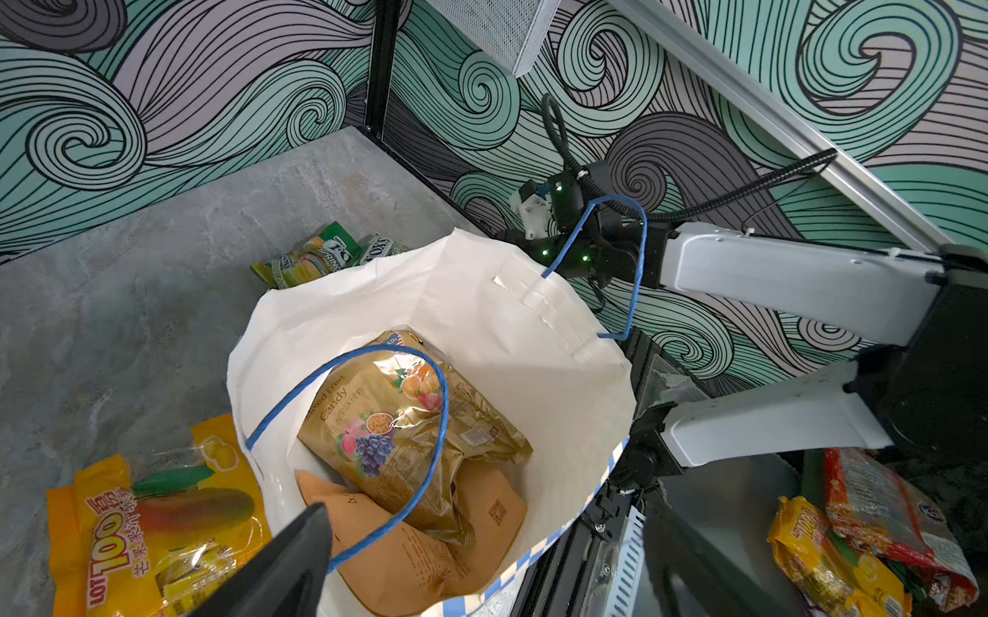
Prompt: If the mango packet at (145, 551) and the tan packet at (413, 570) were swept leftward together in the camera's view, which of the mango packet at (145, 551) or the tan packet at (413, 570) would be at the back, liable to be bumped from behind?
Response: The tan packet.

Prompt: If a sideways scanning beam hits the gold candy packet at (372, 418) after the mango packet at (145, 551), is it travelling toward the right or left?
Response: Right.

Prompt: With a dark bar growing down from the image's top, would the mango packet at (145, 551) stay uncovered longer than the gold candy packet at (372, 418)?
Response: Yes.

